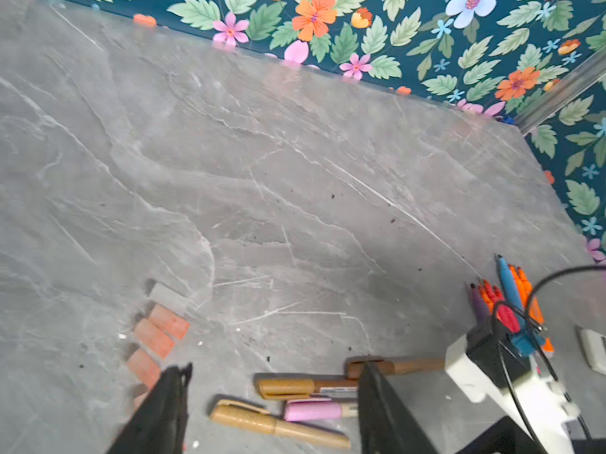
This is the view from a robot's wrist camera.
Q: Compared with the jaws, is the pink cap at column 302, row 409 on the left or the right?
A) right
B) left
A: A
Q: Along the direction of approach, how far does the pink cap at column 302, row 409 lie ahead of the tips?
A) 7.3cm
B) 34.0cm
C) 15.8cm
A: C
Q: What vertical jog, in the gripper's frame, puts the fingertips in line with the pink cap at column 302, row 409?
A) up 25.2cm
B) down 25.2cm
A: B
